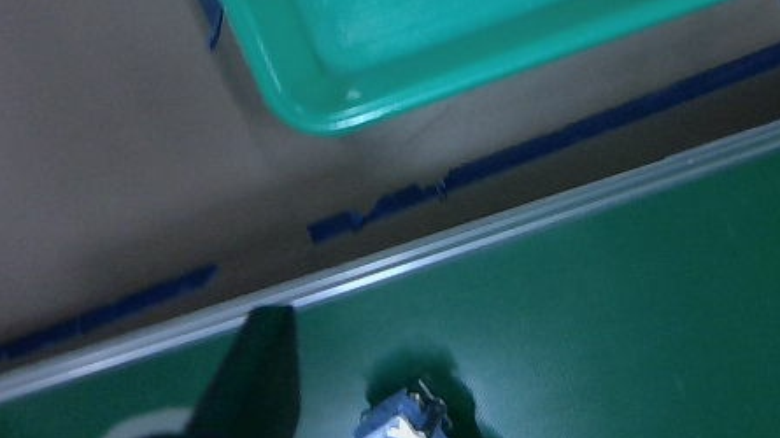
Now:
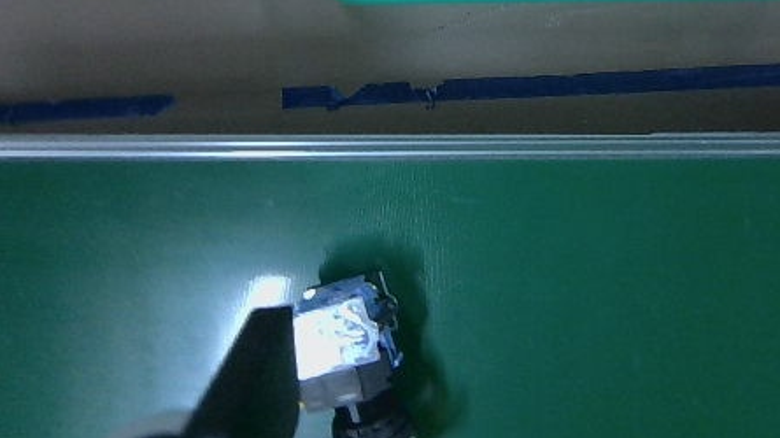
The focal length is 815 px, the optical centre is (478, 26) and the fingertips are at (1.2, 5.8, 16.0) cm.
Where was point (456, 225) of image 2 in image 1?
[473, 316]
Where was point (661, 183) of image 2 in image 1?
[656, 215]
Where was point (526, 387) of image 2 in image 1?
out of view
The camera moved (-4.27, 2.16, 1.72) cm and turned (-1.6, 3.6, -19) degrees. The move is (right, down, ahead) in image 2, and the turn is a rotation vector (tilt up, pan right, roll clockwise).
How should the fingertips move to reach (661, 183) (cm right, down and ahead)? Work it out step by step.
In image 1: (656, 215)
Lens distortion: small
Corrected for the turn = (656, 215) rotated by (1.6, -3.6, 19) degrees = (537, 228)
Parallax in x = 537 - 661 = -124 px
Pixels from centre = 537 - 478 = 59 px
Depth = (focal length * move right - pixels from centre * move ahead) / parallax = (815 * (-4.27) - 59 * 1.72) / (-124) = (-3480.05 - 101.48) / (-124) = -3581.53 / (-124) = 28.9 cm
Right of the camera = (x - centre x) * depth / focal length = (661 - 478) * 28.9 / 815 = 6.5 cm
Down from the camera = (y - centre y) * depth / focal length = (183 - 26) * 28.9 / 815 = 5.6 cm
From the fingertips = (right, down, depth) - fingertips = (6.5, 5.6, 28.9) - (1.2, 5.8, 16.0) = (5.3, -0.2, 12.9) cm
Would closing now pinch that exact spot? no
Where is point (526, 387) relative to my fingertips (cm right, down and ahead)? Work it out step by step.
In image 1: out of view, so can't triangulate
Depth by eye: about 31.1 cm
Right of the camera = (x - centre x) * depth / focal length = (526 - 478) * 31.1 / 815 = 1.8 cm
Down from the camera = (y - centre y) * depth / focal length = (387 - 26) * 31.1 / 815 = 13.8 cm
From the fingertips = (right, down, depth) - fingertips = (1.8, 13.8, 31.1) - (1.2, 5.8, 16.0) = (0.6, 8.0, 15.1) cm
Would closing now pinch that exact spot? no
